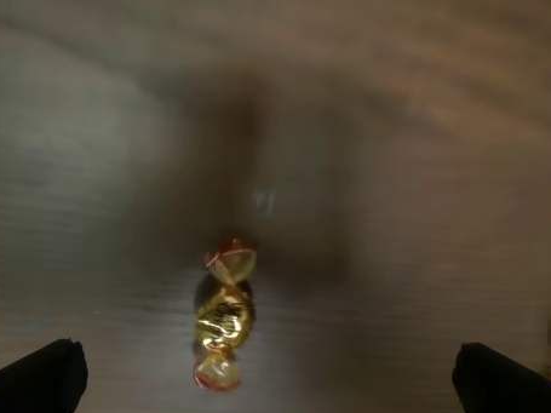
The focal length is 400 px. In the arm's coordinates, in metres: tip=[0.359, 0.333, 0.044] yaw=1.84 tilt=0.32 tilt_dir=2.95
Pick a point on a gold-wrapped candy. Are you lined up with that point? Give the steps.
Gold-wrapped candy: at (222, 317)
Where the gripper would land: (255, 268)
Offset right in the picture ≈ -0.013 m
Offset up in the picture ≈ -0.015 m
Picture right, in the arm's axes = (cos(yaw), sin(yaw)) = (cos(1.84), sin(1.84)) = (-0.266, 0.964)
Picture up, in the arm's axes = (-sin(yaw), cos(yaw)) = (-0.964, -0.266)
Move = offset right × picture right + offset up × picture up = -0.013 × (-0.266, 0.964) + (-0.015) × (-0.964, -0.266) = (0.018, -0.009) m
New position = tip + move = (0.359, 0.333) + (0.018, -0.009) = (0.377, 0.324) m
Length of the move = √(0.018² + (-0.009)²) = 0.02012 m
Lined up (within 0.02 m)? 0.02012 ≥ 0.02, so no
